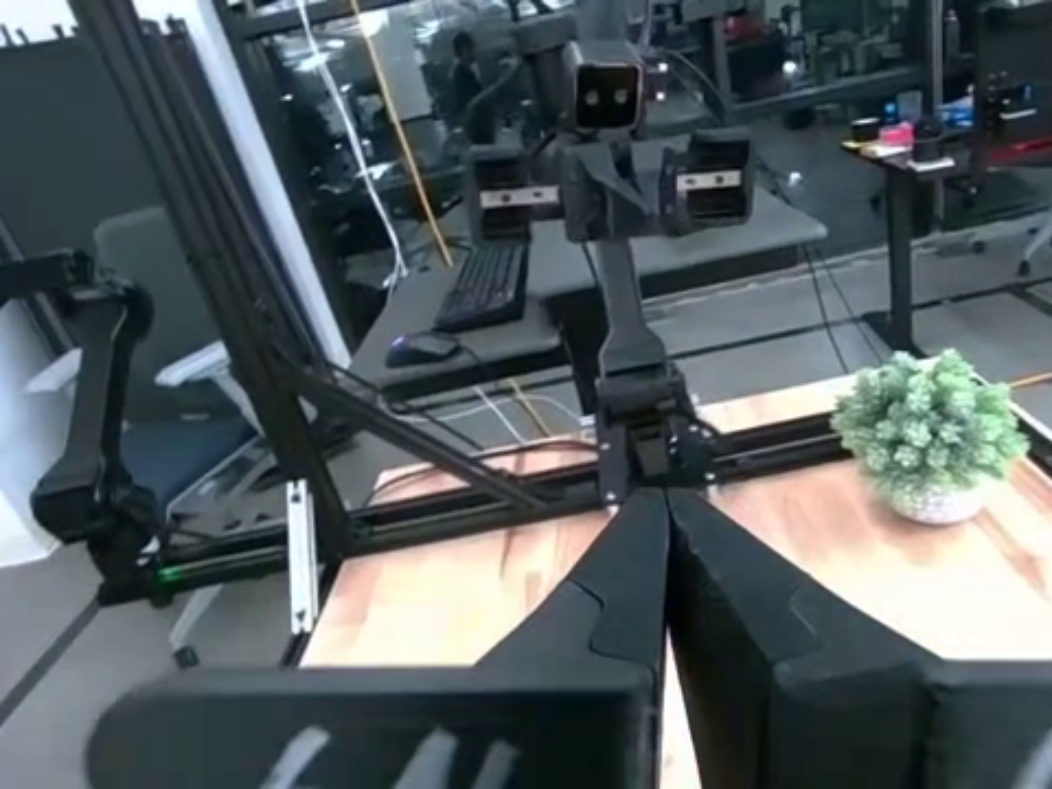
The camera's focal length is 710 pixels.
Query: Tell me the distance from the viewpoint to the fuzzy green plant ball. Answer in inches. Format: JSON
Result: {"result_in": 22.9}
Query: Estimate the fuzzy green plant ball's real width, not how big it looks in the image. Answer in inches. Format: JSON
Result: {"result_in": 5.3}
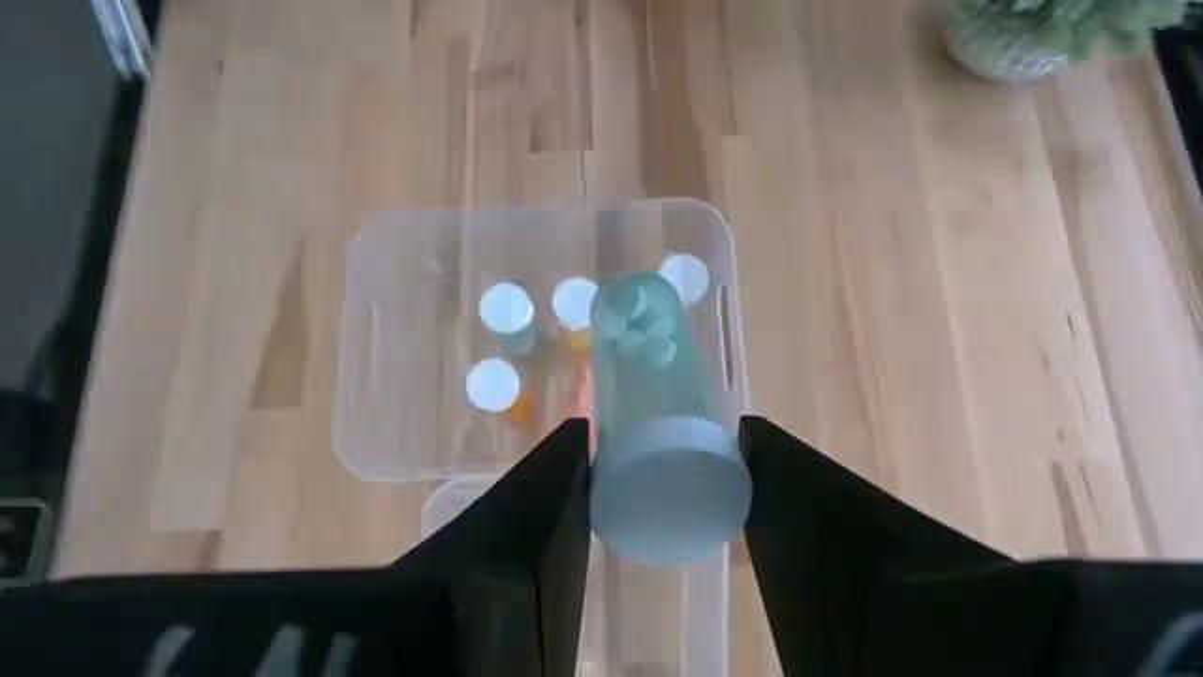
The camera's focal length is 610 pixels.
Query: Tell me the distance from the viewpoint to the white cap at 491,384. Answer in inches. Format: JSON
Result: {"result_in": 11.9}
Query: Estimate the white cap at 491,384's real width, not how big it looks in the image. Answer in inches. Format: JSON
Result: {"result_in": 1.0}
